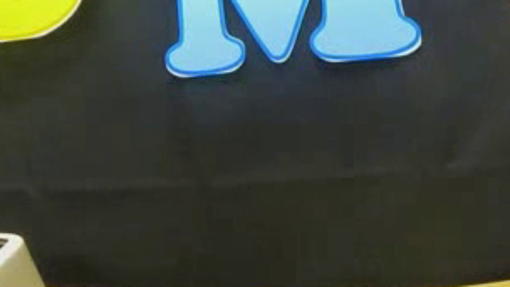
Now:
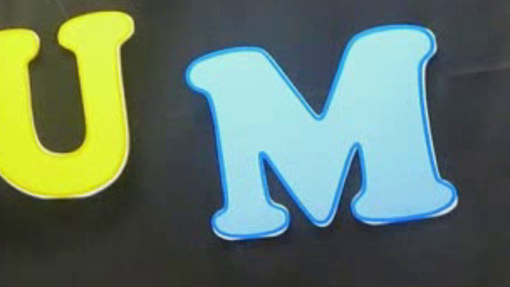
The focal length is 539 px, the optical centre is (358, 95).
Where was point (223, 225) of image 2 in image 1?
[177, 61]
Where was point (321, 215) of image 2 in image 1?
[278, 50]
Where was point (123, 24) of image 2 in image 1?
out of view
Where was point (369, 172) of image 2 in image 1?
[330, 4]
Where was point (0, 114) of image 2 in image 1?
out of view
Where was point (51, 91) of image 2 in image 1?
out of view
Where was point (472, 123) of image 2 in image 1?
out of view
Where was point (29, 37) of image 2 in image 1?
out of view
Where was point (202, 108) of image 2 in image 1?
out of view
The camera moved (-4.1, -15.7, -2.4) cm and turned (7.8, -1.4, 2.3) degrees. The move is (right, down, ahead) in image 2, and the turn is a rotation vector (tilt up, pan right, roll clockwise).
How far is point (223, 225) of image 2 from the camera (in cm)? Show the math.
Same point in image 1: (177, 61)
Lens distortion: too large to triangulate
Estimated depth ≈ 75.7 cm
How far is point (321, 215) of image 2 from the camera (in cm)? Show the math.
Same point in image 1: (278, 50)
Lens distortion: too large to triangulate
Estimated depth ≈ 75.5 cm
